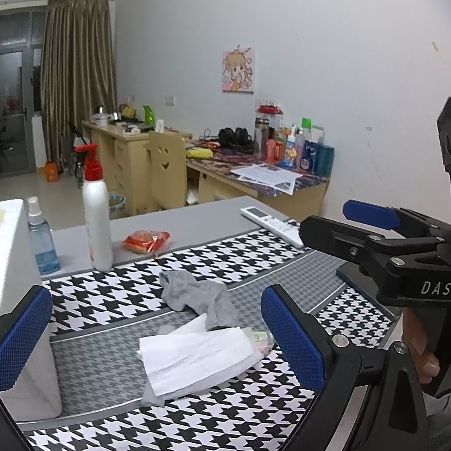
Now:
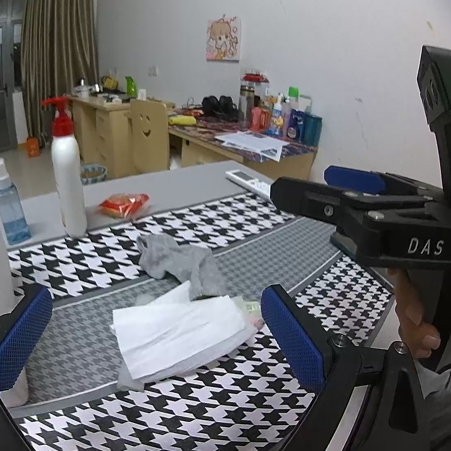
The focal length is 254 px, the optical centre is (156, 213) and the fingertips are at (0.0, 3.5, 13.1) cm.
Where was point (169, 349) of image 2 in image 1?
[187, 371]
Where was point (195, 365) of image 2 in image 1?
[209, 385]
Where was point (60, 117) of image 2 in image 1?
[90, 161]
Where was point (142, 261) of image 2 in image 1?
[164, 295]
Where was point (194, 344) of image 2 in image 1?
[209, 367]
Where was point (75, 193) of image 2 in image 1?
[104, 231]
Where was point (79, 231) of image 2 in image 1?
[106, 266]
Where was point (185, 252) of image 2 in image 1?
[203, 287]
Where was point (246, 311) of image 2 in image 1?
[254, 340]
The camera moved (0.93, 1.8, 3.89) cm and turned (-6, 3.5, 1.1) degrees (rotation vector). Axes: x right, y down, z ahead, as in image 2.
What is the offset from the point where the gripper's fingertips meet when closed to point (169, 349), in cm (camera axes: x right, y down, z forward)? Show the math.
Same point in image 1: (187, 371)
Lens distortion: too large to triangulate
Estimated depth: about 18.8 cm
Right of the camera: about 1.1 cm
Down from the camera: about 11.2 cm
From the fingertips = (right, down, depth) - fingertips = (1.1, 11.2, 18.8) - (0.0, 3.5, 13.1) = (1.1, 7.7, 5.7) cm
Between the fingers? no
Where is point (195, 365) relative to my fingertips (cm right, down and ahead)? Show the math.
Same point in image 1: (209, 385)
Lens distortion: too large to triangulate
Estimated depth: about 18.2 cm
Right of the camera: about 3.3 cm
Down from the camera: about 12.7 cm
From the fingertips = (right, down, depth) - fingertips = (3.3, 12.7, 18.2) - (0.0, 3.5, 13.1) = (3.3, 9.2, 5.1) cm
Between the fingers? no
